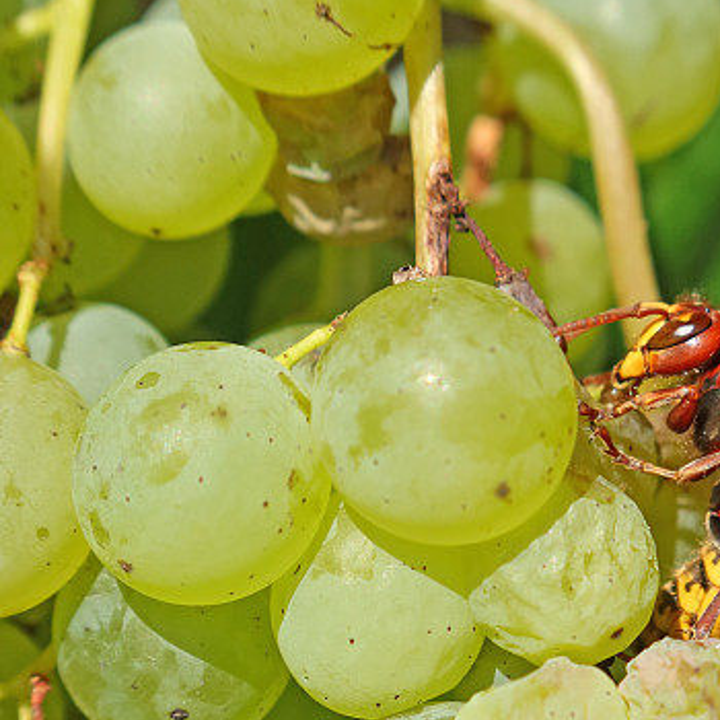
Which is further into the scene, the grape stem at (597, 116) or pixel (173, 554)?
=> the grape stem at (597, 116)
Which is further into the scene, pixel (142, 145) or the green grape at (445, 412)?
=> pixel (142, 145)
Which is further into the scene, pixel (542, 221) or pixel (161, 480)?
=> pixel (542, 221)
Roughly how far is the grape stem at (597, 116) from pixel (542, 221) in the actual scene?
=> about 14 millimeters
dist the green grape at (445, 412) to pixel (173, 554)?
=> about 19 millimeters
